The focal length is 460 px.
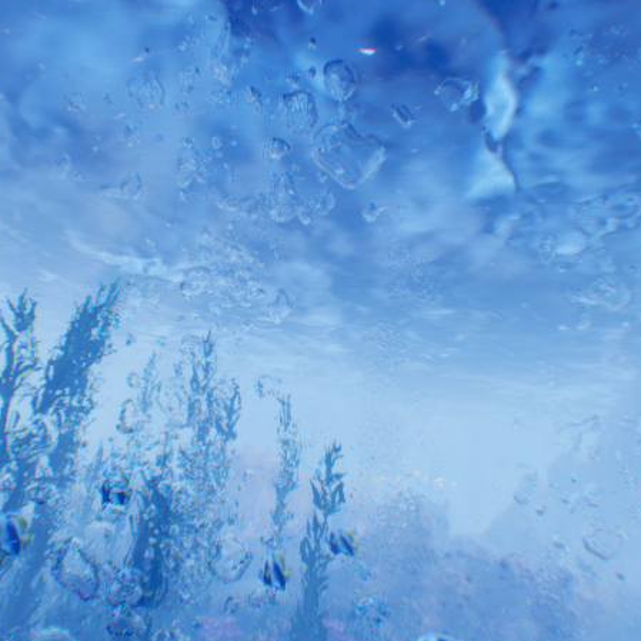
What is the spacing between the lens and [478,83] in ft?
28.6

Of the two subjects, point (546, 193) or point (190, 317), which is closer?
point (546, 193)

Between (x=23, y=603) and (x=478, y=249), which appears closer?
(x=23, y=603)

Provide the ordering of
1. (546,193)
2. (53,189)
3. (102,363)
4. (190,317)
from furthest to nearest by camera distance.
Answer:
(102,363) > (190,317) > (53,189) > (546,193)

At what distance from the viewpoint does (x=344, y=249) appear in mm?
16252

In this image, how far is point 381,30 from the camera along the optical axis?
25.6ft

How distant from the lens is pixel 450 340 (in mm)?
25931

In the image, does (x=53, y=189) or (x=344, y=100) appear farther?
(x=53, y=189)

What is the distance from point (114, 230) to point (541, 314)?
17919mm

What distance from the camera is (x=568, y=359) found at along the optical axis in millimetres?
26576

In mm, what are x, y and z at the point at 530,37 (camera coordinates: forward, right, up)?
(7737, 3452, 4701)

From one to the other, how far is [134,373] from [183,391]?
17.7 metres

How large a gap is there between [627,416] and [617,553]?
759 centimetres

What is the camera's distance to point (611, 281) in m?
16.4

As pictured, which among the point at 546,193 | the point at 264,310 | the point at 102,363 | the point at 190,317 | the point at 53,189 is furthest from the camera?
the point at 102,363

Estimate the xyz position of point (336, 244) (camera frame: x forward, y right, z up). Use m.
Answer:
(16.00, 0.51, 2.68)

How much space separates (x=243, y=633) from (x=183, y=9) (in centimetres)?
1540

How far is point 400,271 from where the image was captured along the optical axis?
17.6 meters

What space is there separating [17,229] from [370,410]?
2134 inches

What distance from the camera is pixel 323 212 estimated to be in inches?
548

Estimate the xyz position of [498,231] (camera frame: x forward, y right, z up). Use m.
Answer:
(13.97, 5.25, 2.66)

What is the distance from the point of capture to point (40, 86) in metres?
9.80

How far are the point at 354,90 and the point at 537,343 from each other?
1934 centimetres
